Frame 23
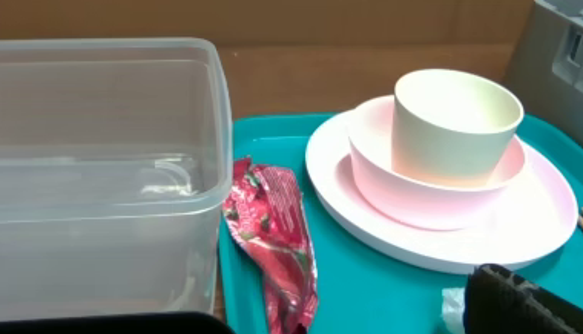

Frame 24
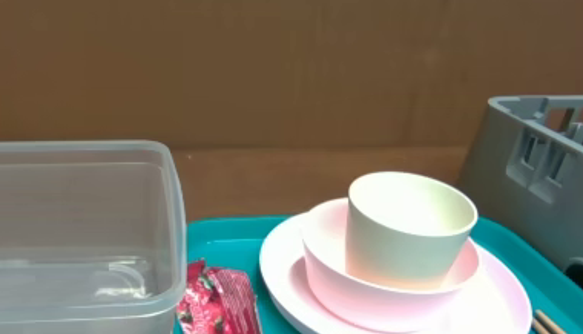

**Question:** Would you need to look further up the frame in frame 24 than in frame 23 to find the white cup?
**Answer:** no

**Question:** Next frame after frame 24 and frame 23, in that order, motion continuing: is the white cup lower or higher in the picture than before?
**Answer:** higher

